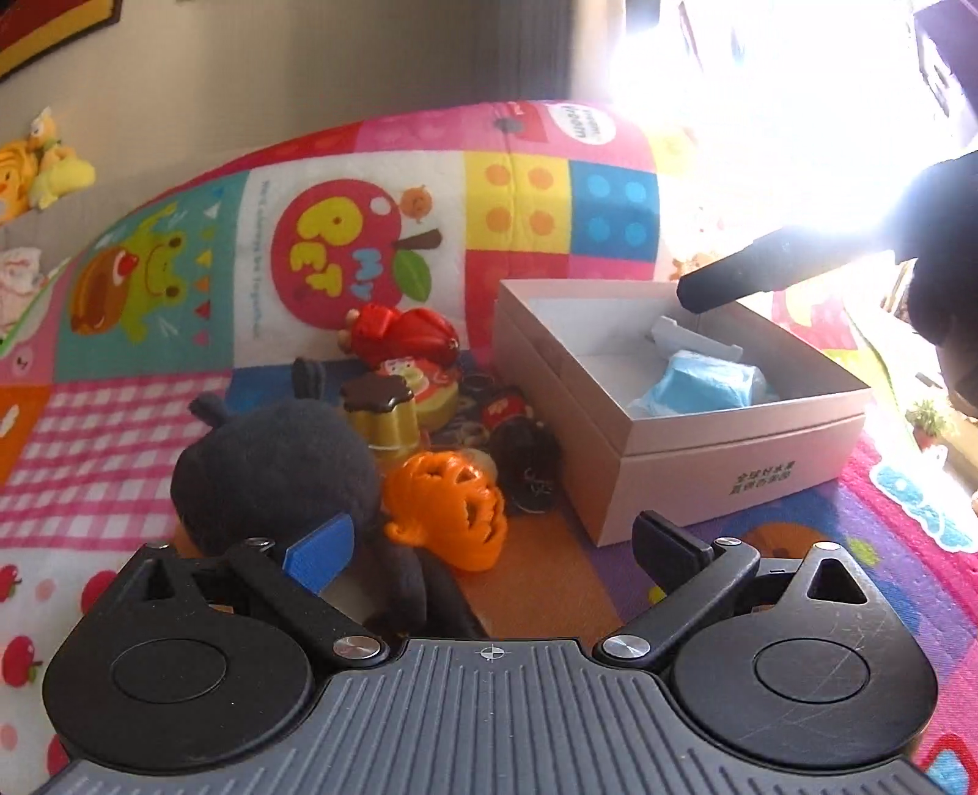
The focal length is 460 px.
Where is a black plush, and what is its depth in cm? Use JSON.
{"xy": [269, 471], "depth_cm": 14.9}
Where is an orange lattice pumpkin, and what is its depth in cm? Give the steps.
Location: (453, 508)
Edges: (385, 477), (506, 532)
Size in the image = sqrt((506 - 385)^2 + (532 - 477)^2) = 133 px
Physical size ≈ 5.5 cm
Depth = focal length * physical size / size in the image = 460 * 5.5 / 133 = 19.0 cm
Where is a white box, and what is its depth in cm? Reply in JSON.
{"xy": [734, 441], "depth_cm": 18.9}
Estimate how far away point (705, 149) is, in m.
0.42
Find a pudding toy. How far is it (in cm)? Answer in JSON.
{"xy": [382, 410], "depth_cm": 22.1}
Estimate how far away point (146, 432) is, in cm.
25.4
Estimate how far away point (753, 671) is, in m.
0.05
